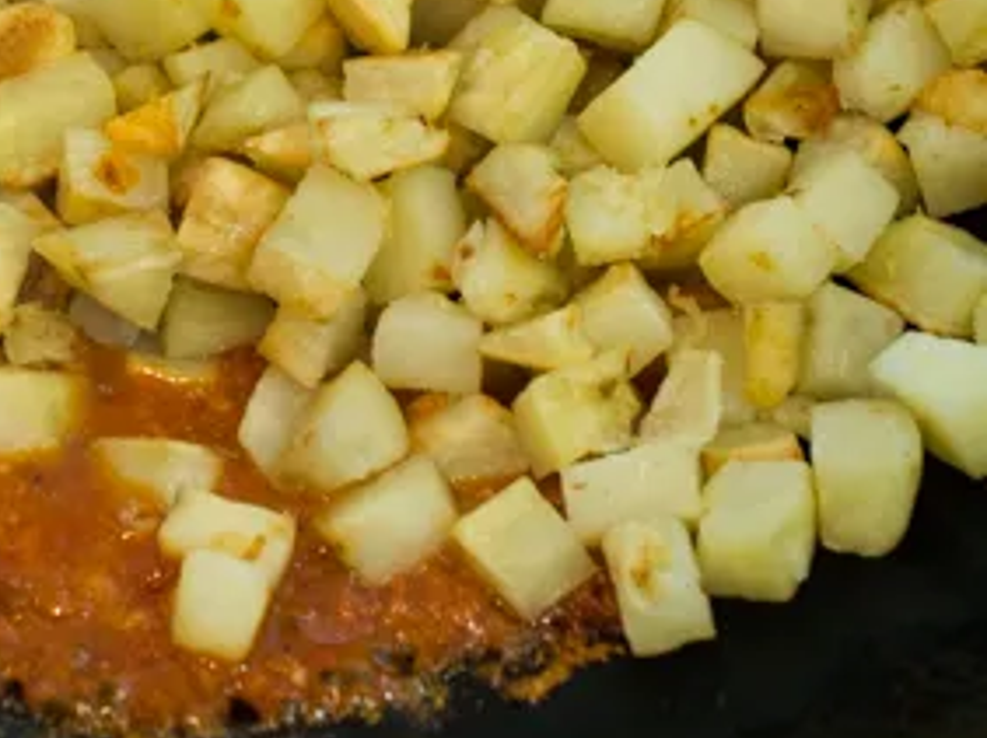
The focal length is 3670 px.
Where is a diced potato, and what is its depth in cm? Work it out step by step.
Pixel: (670, 96)
Endpoints: (596, 152), (743, 47)
Span in the image = sqrt((743 - 596)^2 + (152 - 47)^2) = 181 px
True span ≈ 1.9 cm
Depth = focal length * true span / span in the image = 3670 * 1.9 / 181 = 38.5 cm
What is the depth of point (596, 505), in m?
0.36
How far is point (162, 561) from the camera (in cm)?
36.8
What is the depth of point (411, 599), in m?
0.37
